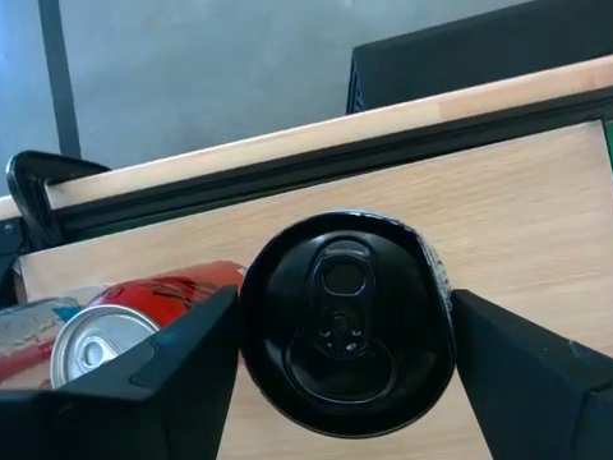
What depth would a depth sensor at the camera report for point [537, 238]?
[1] 122 mm
[2] 241 mm
[3] 61 mm
2
Please tell me the depth of point [160, 99] as seen from the camera.
[1] 1199 mm
[2] 795 mm
1
Work out how far point [107, 59] is from point [537, 238].
[1] 2156 mm
[2] 1336 mm
2
what depth is point [180, 260] at
[1] 283 mm
[2] 444 mm
[3] 696 mm
1
